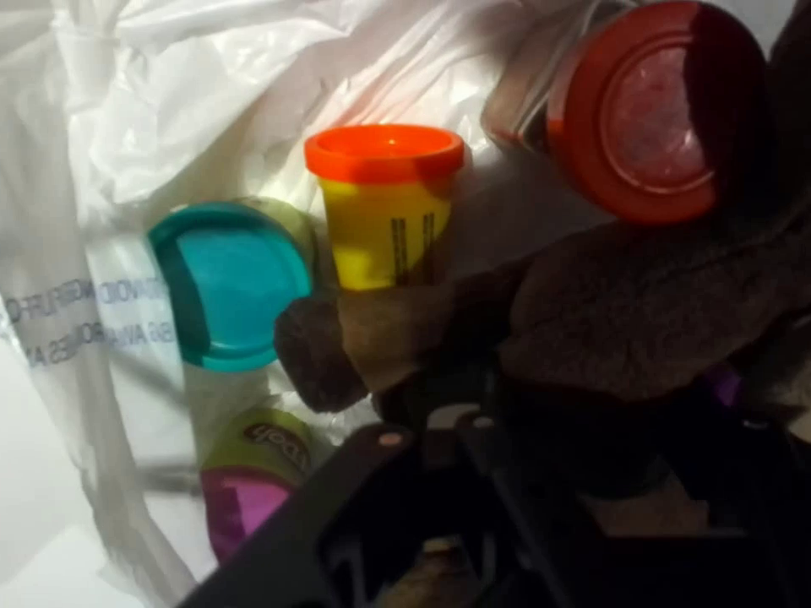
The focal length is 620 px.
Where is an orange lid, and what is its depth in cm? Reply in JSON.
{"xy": [367, 153], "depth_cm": 18.9}
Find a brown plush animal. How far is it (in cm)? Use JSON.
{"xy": [788, 288], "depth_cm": 11.9}
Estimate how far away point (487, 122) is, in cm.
20.8
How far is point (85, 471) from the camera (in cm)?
16.4
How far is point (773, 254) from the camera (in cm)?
11.8
